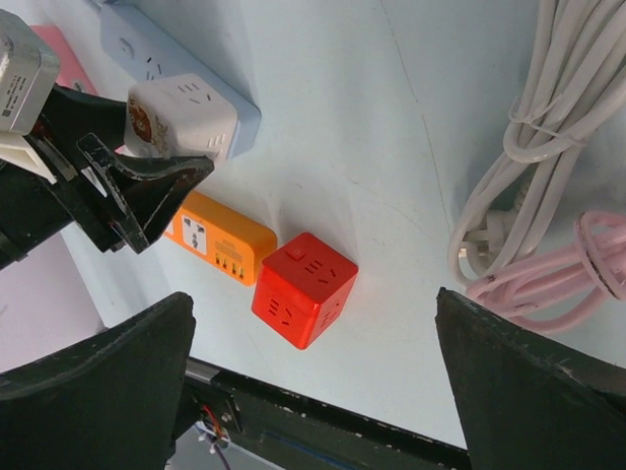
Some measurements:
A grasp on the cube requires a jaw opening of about 78 mm.
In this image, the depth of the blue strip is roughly 353 mm.
